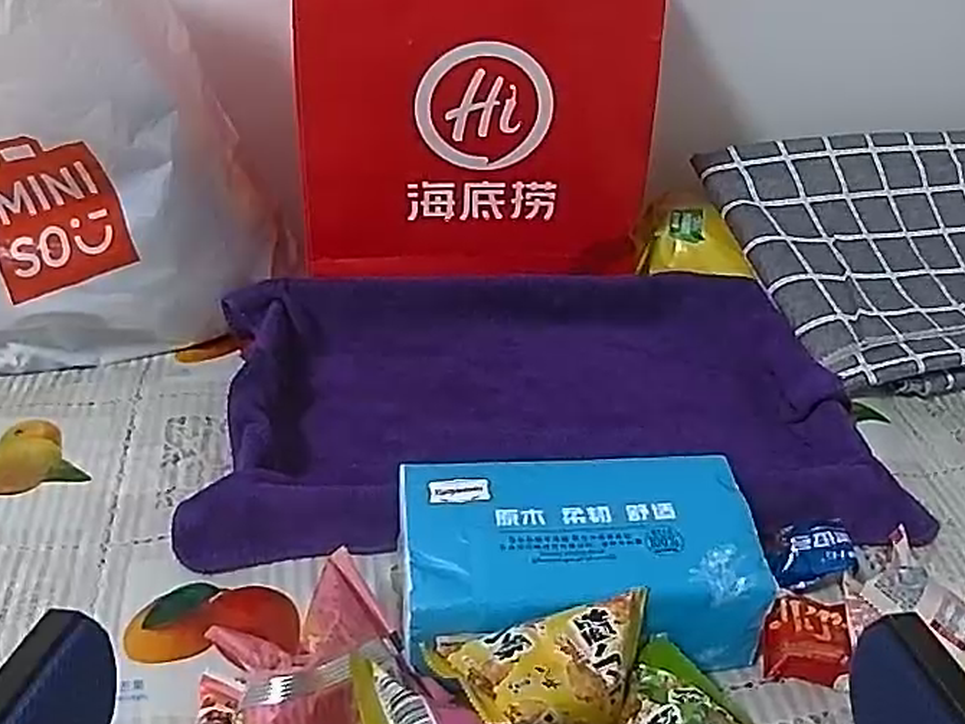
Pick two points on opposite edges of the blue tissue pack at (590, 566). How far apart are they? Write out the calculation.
Physical size ≈ 15.1 cm
Opposite edges: (404, 573), (766, 561)
Size in pixels = √((766 - 404)² + (573 - 561)²) = 362 px
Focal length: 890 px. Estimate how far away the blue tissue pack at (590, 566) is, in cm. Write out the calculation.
Depth = focal length × physical size / size in pixels = 890 × 15.1 / 362 = 37.1 cm
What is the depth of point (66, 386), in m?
0.519
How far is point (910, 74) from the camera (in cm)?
69.4
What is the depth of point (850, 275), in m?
0.597
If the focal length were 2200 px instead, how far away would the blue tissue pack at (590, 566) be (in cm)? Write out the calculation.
Depth = focal length × physical size / size in pixels = 2200 × 15.1 / 362 = 91.8 cm
